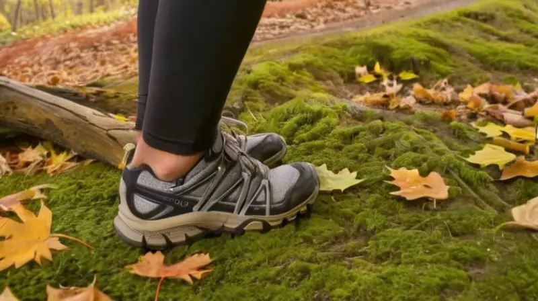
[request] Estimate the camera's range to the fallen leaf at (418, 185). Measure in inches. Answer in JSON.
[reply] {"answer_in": 44.3}
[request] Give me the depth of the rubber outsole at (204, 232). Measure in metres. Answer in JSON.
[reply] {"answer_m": 1.040}
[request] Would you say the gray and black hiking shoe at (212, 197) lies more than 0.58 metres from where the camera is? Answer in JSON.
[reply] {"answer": true}
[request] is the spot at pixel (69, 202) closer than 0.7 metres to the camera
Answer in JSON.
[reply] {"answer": false}
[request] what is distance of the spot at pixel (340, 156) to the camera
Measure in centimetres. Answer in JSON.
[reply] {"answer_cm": 126.5}
